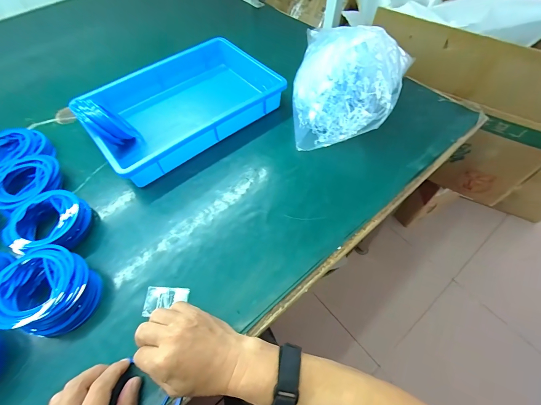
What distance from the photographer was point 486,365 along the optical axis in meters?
1.02

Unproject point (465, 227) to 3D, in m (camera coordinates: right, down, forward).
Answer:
(0.878, 0.114, 1.225)

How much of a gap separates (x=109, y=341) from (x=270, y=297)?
218 millimetres

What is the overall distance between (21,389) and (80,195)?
289 millimetres

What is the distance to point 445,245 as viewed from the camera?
1203 mm

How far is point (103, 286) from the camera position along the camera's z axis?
1.304 feet

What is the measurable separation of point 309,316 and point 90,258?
2.722 ft

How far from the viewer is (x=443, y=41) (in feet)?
2.35

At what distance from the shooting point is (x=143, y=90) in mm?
605

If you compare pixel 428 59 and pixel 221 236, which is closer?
pixel 221 236

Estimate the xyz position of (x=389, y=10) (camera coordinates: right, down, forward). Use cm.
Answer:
(32.1, -51.6, 73.0)

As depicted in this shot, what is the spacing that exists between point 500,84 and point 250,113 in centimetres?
67.7

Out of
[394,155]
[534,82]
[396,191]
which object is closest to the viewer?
[396,191]

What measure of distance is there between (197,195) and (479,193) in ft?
3.20

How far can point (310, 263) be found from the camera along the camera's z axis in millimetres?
411

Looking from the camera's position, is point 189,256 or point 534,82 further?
point 534,82

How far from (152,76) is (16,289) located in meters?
0.48

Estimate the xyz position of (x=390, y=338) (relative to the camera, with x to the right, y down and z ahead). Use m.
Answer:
(0.469, 0.535, 1.065)

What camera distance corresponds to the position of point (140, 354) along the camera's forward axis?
0.31 metres

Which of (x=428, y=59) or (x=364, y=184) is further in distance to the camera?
(x=428, y=59)

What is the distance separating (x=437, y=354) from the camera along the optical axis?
1041 millimetres

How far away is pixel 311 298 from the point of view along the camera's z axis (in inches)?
41.29

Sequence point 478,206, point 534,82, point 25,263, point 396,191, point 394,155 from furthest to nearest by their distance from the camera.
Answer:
point 478,206
point 534,82
point 394,155
point 396,191
point 25,263
